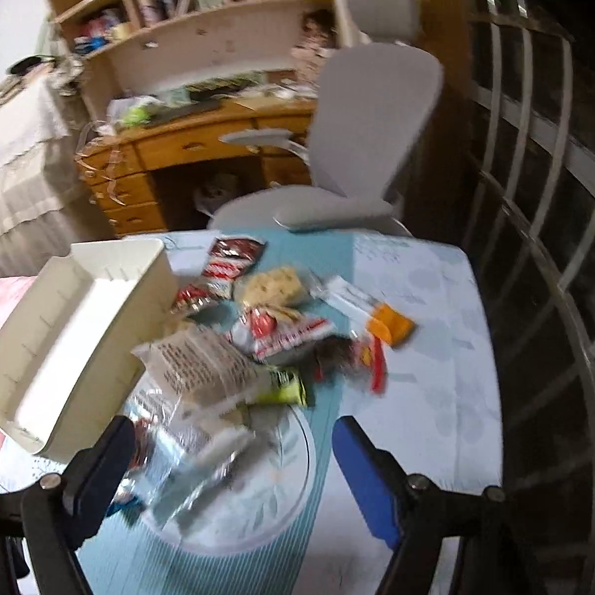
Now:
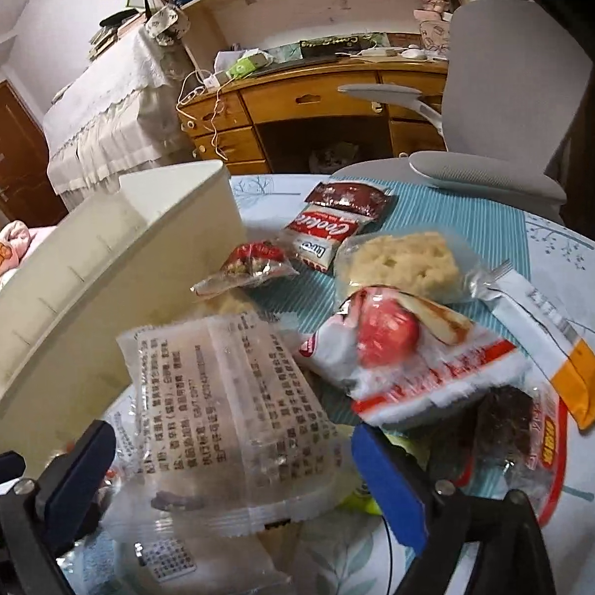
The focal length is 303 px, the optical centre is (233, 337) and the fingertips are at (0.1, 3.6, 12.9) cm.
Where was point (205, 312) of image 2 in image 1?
[170, 330]
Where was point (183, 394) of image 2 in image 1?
[188, 360]
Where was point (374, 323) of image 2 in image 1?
[257, 322]
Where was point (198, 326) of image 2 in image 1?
[181, 335]
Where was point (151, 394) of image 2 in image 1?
[175, 364]
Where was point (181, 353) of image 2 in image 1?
[179, 346]
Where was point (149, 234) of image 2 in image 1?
[131, 294]
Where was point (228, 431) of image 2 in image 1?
[212, 367]
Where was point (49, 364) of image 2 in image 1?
[87, 381]
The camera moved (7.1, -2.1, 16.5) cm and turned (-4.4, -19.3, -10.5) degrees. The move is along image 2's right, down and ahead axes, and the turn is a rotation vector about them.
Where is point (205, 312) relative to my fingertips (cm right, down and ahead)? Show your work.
Same point in image 1: (170, 330)
Lens distortion: small
Without the rotation = (170, 330) rotated by (4.4, 19.3, 10.5) degrees = (277, 305)
Disparity in x = 277 - 205 = 72 px
Pixels from centre = 277 - 233 = 44 px
Depth = (focal length · move right - pixels from centre · move ahead) / disparity = (303 · 7.1 - 44 · 16.5) / 72 = (2151.3 - 726) / 72 = 1425.3 / 72 = 19.8 cm
Right of the camera = (x - centre x) · depth / focal length = (205 - 233) · 19.8 / 303 = -1.8 cm
Down from the camera = (y - centre y) · depth / focal length = (312 - 337) · 19.8 / 303 = -1.6 cm
From the fingertips = (right, down, depth) - fingertips = (-1.8, -1.6, 19.8) - (0.1, 3.6, 12.9) = (-1.9, -5.2, 6.9) cm
Would the fingertips close on that exact spot? no
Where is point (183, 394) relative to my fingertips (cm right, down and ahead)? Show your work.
Same point in image 1: (188, 360)
Lens distortion: small
Without the rotation = (188, 360) rotated by (4.4, 19.3, 10.5) degrees = (289, 337)
Disparity in x = 289 - 183 = 106 px
Pixels from centre = 289 - 233 = 56 px
Depth = (focal length · move right - pixels from centre · move ahead) / disparity = (303 · 7.1 - 56 · 16.5) / 106 = (2151.3 - 924) / 106 = 1227.3 / 106 = 11.6 cm
Right of the camera = (x - centre x) · depth / focal length = (183 - 233) · 11.6 / 303 = -1.9 cm
Down from the camera = (y - centre y) · depth / focal length = (394 - 337) · 11.6 / 303 = 2.2 cm
From the fingertips = (right, down, depth) - fingertips = (-1.9, 2.2, 11.6) - (0.1, 3.6, 12.9) = (-2.0, -1.4, -1.3) cm
Would the fingertips close on that exact spot? maybe
